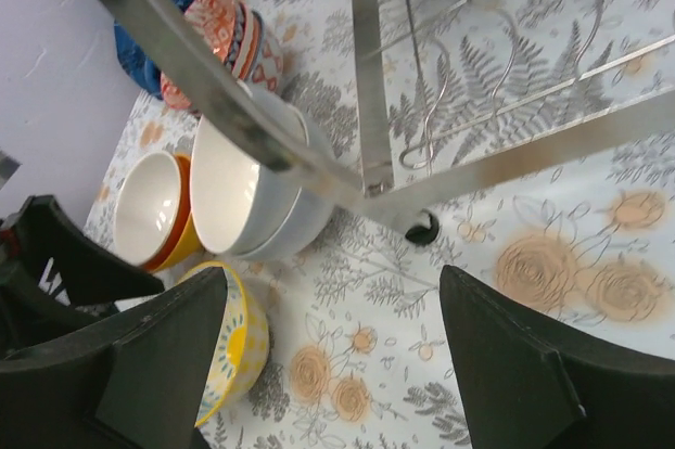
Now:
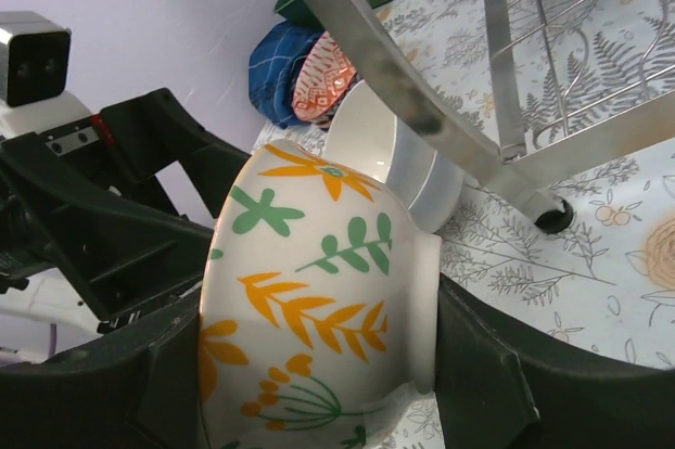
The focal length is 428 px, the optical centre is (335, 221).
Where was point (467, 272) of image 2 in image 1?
[345, 280]
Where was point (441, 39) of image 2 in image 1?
[320, 18]
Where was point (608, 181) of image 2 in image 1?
[469, 197]
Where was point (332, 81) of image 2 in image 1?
hidden
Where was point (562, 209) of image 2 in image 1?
[428, 225]
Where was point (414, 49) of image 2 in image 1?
[293, 25]
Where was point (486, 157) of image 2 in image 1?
[347, 191]
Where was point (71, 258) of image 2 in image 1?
moved
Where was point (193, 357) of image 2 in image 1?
on the gripper
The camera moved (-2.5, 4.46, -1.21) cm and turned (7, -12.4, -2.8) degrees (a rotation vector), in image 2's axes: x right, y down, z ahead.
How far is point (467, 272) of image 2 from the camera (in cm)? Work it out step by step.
Same point in image 1: (345, 280)
Lens distortion: small
Corrected for the turn = (345, 280) rotated by (-7, 12.4, 2.8) degrees = (437, 340)
Shift in y = 340 - 272 = 68 px
Pixels from centre = 340 - 221 = 119 px
Depth = (focal length * move down - pixels from centre * move ahead) / shift = (428 * 4.46 - 119 * (-1.21)) / 68 = (1908.88 - (-143.99)) / 68 = 2052.87 / 68 = 30.2 cm
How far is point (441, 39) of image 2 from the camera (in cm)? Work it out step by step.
Same point in image 1: (320, 18)
Lens distortion: small
Corrected for the turn = (320, 18) rotated by (-7, 12.4, 2.8) degrees = (421, 78)
Shift in y = 78 - 39 = 39 px
Pixels from centre = 78 - 221 = -143 px
Depth = (focal length * move down - pixels from centre * move ahead) / shift = (428 * 4.46 - (-143) * (-1.21)) / 39 = (1908.88 - 173.03) / 39 = 1735.85 / 39 = 44.5 cm
